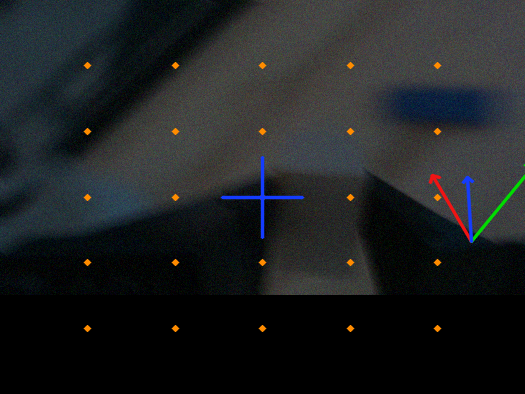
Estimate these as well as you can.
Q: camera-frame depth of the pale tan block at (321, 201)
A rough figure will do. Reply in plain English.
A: The z-distance from the camera to the pale tan block at (321, 201) is 0.09 m.
